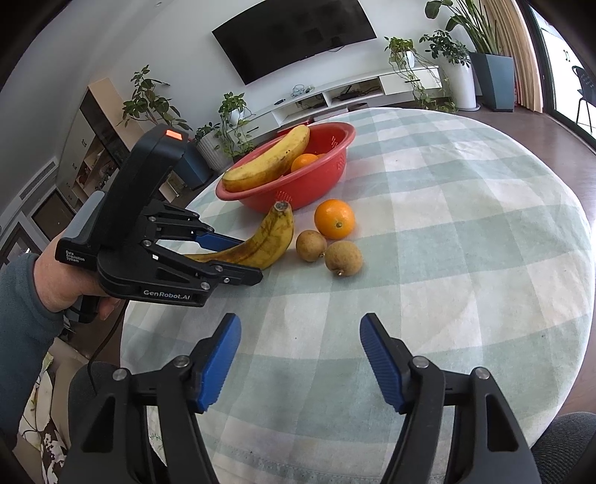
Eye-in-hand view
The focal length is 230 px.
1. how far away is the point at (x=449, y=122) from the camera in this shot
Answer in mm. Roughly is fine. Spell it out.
two hundred seventy-seven millimetres
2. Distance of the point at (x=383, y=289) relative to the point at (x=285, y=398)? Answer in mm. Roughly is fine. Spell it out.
one hundred millimetres
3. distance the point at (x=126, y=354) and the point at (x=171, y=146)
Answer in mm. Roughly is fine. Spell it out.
two hundred eighty millimetres
